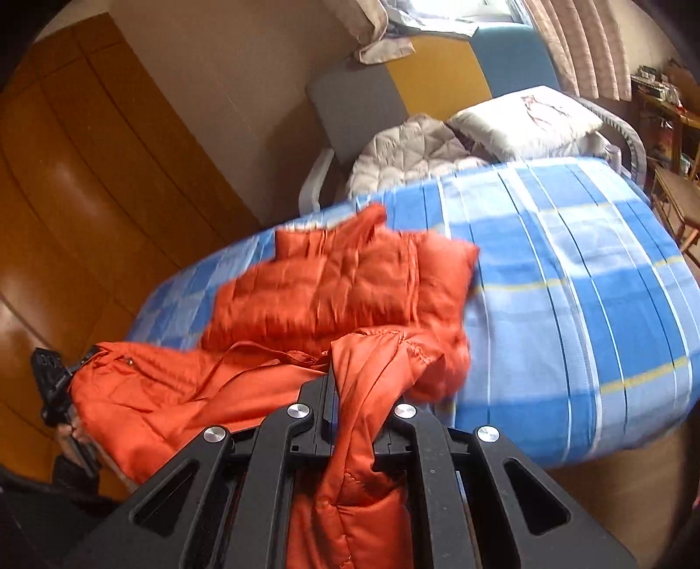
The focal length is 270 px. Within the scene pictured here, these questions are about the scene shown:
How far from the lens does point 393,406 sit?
0.275 ft

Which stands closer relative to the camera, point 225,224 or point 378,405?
point 378,405

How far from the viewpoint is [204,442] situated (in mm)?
61

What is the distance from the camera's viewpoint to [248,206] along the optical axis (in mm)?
1851

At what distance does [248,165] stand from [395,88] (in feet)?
3.67

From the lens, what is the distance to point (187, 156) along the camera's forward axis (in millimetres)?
1362

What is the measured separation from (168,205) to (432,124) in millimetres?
1419

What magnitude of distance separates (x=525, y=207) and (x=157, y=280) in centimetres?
153.5

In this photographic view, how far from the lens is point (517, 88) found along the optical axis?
70.3 cm

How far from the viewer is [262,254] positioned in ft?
2.18

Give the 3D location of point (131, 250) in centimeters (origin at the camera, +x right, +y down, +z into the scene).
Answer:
(-110.5, -21.6, 102.8)

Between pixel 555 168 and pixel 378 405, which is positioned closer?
pixel 378 405

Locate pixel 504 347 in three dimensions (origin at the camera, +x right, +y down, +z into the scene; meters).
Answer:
(0.178, 0.062, 0.271)

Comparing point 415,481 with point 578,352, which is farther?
point 578,352

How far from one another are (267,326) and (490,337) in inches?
11.49

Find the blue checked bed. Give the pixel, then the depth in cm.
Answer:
(569, 271), 28.0 cm

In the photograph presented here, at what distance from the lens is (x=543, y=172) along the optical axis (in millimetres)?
414

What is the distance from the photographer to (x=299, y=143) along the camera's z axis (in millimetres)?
1406
